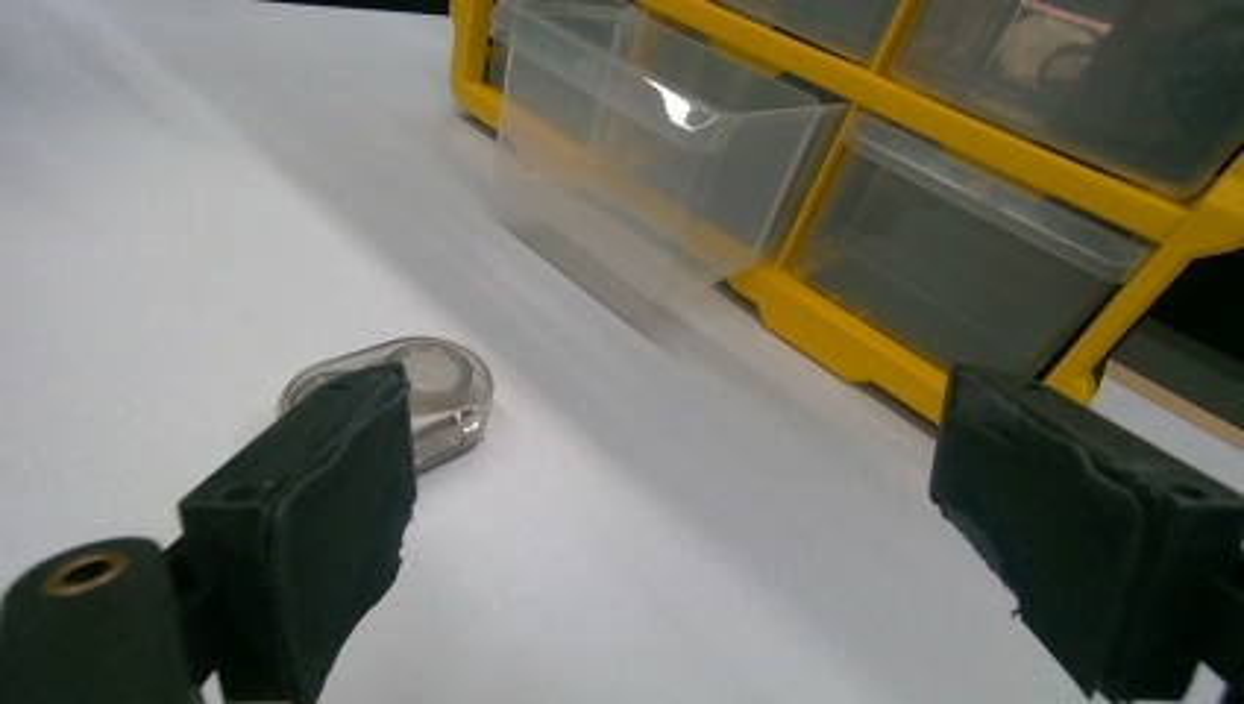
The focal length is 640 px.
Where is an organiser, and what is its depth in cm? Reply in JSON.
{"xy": [913, 335], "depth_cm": 27.9}
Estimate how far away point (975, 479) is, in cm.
8.8
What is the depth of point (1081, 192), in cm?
22.2
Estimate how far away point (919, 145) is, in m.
0.251
